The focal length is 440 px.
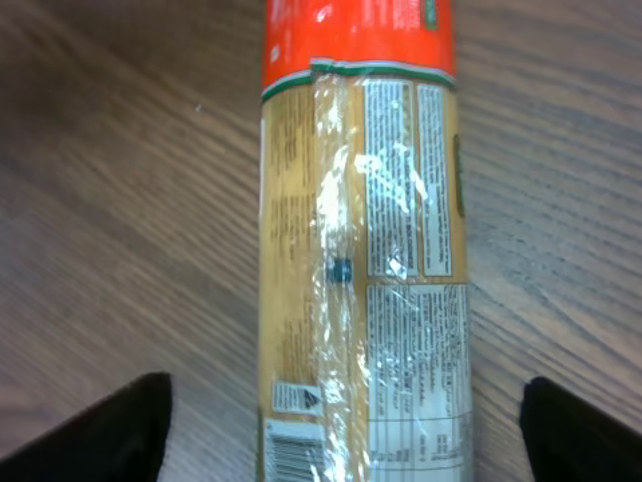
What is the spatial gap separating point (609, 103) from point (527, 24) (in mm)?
52

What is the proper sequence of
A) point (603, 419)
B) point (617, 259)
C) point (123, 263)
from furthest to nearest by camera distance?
1. point (123, 263)
2. point (617, 259)
3. point (603, 419)

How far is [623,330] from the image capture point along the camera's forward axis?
172 mm

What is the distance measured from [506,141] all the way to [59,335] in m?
0.226

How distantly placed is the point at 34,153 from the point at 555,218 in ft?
0.827

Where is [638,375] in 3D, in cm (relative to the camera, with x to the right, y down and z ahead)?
(13.1, 5.5, 16.9)

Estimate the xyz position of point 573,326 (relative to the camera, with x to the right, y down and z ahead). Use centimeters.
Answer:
(10.6, 3.6, 17.5)

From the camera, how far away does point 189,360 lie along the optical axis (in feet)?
0.657

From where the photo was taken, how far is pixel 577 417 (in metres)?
0.070

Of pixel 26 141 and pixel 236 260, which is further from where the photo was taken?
pixel 26 141

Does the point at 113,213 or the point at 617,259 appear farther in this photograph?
the point at 113,213

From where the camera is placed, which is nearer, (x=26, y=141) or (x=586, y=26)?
(x=586, y=26)

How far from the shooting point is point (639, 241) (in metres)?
0.175

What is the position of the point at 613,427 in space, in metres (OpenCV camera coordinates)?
(0.046, 0.030, 0.065)

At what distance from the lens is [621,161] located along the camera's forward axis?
18.0cm

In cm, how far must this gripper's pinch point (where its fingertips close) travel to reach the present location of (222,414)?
11.9

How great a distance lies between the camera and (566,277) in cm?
17.8

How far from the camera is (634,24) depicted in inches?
7.31

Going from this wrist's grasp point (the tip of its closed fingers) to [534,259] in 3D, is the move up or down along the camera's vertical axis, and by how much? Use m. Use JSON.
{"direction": "up", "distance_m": 0.027}

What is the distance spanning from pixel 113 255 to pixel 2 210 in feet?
0.213

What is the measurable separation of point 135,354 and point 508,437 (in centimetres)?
16.8

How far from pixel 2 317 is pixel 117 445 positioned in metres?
0.185

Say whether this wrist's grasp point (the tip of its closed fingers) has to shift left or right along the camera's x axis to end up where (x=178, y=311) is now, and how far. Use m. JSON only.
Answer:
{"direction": "left", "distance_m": 0.071}

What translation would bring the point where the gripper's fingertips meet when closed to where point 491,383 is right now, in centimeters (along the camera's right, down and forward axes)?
(6.6, 2.6, 8.3)

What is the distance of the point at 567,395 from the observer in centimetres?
7.7

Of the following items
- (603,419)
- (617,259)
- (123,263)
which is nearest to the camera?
(603,419)

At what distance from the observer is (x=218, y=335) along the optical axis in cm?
20.0
